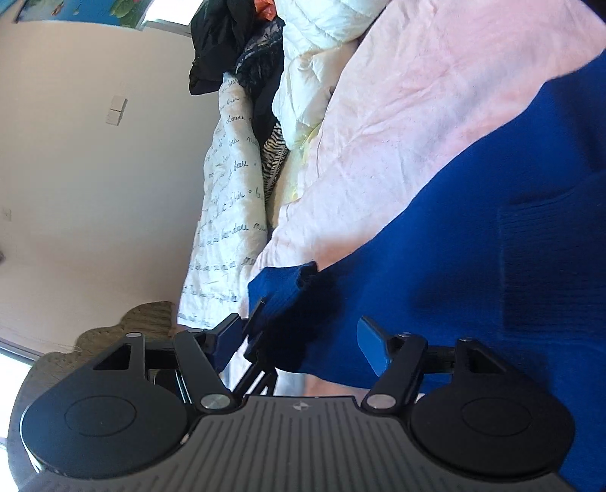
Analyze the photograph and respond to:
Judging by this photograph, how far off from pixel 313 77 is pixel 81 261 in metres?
1.888

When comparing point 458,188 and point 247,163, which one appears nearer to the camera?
point 458,188

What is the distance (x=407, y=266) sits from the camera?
0.160m

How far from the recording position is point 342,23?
288 millimetres

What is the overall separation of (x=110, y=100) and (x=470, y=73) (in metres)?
1.804

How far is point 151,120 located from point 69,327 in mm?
1333

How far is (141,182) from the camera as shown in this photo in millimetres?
1481

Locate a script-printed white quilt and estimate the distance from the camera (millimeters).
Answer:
[227, 197], 612 millimeters

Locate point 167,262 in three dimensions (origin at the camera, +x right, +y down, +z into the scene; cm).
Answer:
(-88.4, 5.8, 174.1)

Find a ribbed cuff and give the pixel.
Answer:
[282,286]

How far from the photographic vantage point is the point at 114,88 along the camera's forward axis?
46.45 inches

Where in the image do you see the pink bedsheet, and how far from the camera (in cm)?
(417, 95), 19.9 cm

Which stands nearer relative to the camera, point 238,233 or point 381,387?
point 381,387

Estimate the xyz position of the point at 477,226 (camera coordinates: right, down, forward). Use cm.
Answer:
(9.9, -1.5, 13.4)

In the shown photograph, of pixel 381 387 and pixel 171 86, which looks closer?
pixel 381 387

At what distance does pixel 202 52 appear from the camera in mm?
585

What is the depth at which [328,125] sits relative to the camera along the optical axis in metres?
0.338

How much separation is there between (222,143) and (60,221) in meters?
1.440

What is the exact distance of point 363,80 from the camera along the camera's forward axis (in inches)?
11.06

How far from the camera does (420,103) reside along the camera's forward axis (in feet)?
0.640
